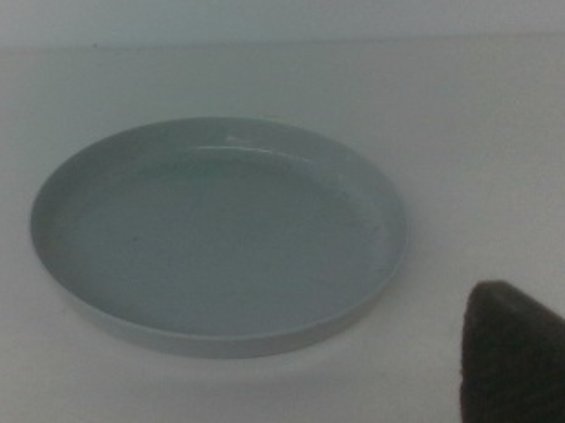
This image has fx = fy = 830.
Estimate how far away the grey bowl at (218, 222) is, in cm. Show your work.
Real size ≈ 18.1 cm
Edge pixels: (33, 237), (405, 237)
Size in the image = 405 − 33 = 372 px
Depth = focal length × real size ÷ size in the image = 830 × 18.1 ÷ 372 = 40.4 cm
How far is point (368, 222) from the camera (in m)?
0.42
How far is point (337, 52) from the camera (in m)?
0.62
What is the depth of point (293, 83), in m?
0.57
